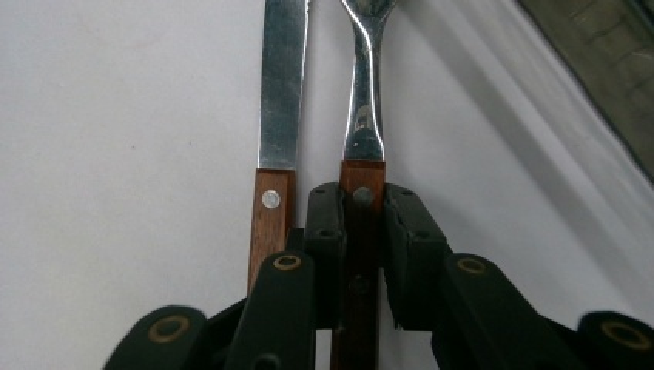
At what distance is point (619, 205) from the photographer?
0.369 ft

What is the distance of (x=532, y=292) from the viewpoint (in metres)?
0.115

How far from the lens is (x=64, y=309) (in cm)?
11.9

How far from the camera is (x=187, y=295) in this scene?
0.117m

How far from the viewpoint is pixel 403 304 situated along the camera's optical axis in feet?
0.239

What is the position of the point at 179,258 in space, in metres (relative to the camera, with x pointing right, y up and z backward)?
(-0.051, -0.026, -0.117)

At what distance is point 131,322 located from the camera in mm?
118

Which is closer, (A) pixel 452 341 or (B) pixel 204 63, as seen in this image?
(A) pixel 452 341

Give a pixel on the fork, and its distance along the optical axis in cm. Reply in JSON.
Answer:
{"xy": [363, 116], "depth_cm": 9.1}

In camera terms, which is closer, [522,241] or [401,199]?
[401,199]

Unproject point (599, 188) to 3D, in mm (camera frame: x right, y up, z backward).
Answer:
(92, -1, -113)

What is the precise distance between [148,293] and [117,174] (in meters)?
0.043

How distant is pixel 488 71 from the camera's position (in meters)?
0.112

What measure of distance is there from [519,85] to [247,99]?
0.092 metres

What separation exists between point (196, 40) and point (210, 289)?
0.086m

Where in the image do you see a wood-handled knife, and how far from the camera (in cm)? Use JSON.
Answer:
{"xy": [281, 93], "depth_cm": 11.2}

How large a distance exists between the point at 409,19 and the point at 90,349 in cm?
16.0

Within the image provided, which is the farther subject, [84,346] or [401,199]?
[84,346]

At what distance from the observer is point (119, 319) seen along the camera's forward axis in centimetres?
11.8
